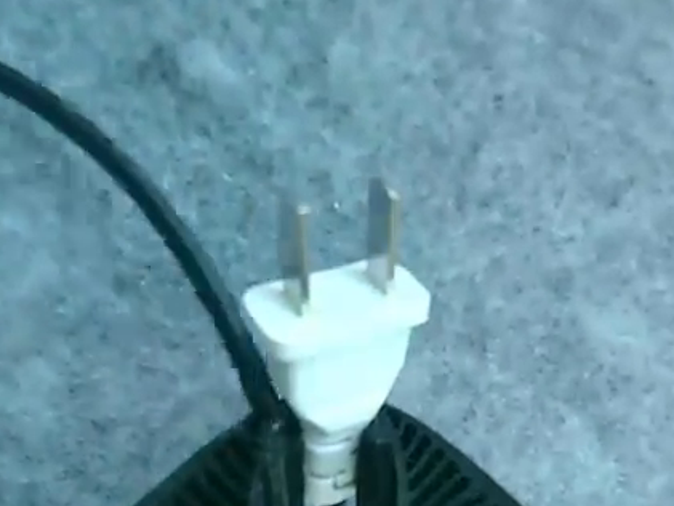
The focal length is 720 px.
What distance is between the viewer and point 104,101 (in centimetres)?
12.7

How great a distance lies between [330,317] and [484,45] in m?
0.058

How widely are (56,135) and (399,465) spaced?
7.9cm

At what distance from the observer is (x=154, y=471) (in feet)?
0.439

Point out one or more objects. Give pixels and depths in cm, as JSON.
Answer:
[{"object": "grey carpet", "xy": [655, 148], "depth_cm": 12.9}, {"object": "two-prong plug", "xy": [337, 332], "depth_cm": 10.3}]

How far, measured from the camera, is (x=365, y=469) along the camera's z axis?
0.117 m

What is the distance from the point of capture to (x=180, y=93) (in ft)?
0.416

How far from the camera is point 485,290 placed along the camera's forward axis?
13.2 cm

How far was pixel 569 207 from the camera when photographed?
130 mm

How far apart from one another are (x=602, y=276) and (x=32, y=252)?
0.102 metres

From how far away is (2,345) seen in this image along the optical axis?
0.131 meters

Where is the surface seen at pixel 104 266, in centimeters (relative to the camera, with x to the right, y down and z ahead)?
(-4.0, 0.2, 13.0)

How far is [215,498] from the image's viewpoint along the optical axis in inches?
3.92

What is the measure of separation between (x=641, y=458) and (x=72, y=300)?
0.111m

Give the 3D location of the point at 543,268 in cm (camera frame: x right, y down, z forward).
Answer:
(3.8, 0.3, 13.2)
